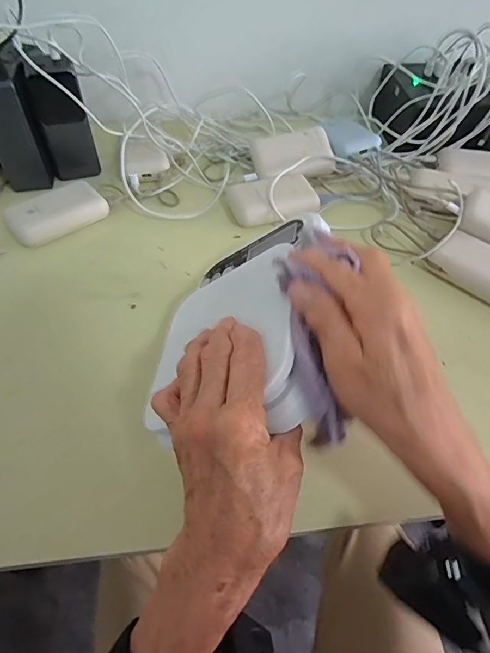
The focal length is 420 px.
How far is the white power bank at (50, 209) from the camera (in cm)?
48.5
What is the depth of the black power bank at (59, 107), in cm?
51.4
